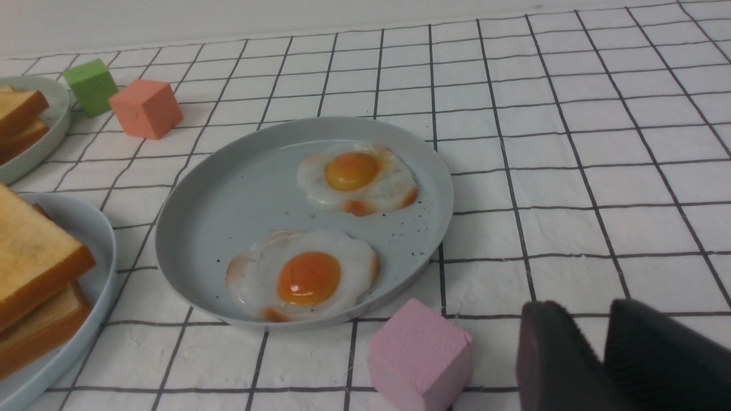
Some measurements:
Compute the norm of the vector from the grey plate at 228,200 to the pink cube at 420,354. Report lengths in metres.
about 0.200 metres

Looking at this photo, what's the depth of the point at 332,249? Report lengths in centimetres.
about 30.8 centimetres

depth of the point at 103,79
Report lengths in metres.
about 0.467 metres

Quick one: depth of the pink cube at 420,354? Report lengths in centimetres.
about 22.1 centimetres

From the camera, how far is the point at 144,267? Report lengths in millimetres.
about 328 millimetres

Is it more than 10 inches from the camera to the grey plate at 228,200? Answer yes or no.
yes

